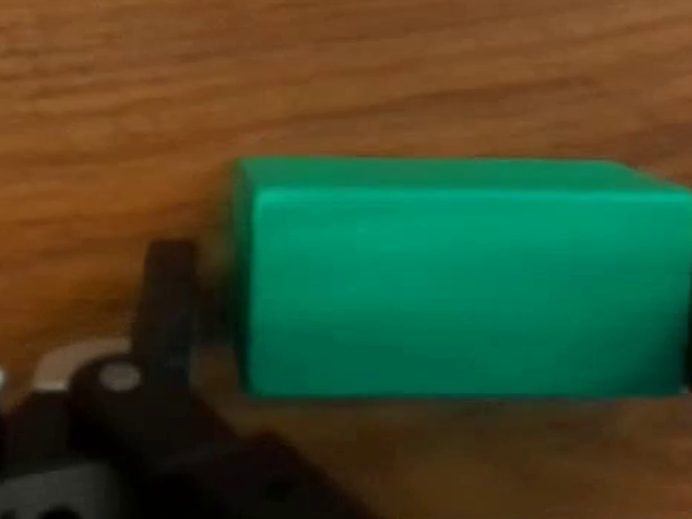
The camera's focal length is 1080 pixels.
**Question:** Tell me how far into the scene the green block at (470, 289) sits, measured from the camera.
**Answer:** Looks like 143 mm.

**Question:** I'd like to know the distance between the green block at (470, 289) and point (324, 391).
**Answer:** Best guess: 23 mm.

**Question:** Say whether point (334, 377) is located less than 300 mm from the camera that shot this. Write 1 for yes and 0 for no.
**Answer:** 1

**Question:** Checking: how far is point (334, 377) from point (382, 89)?
**Answer:** Approximately 48 mm.

**Question:** Check whether the distance from the camera to point (250, 85) exceeds 74 mm. Write 1 for yes and 0 for no.
**Answer:** 1

**Question:** From where this photo was taken, how far away is point (133, 185)?
**Answer:** Somewhere near 163 mm.

**Question:** Find the depth of point (646, 466).
**Answer:** About 188 mm from the camera.

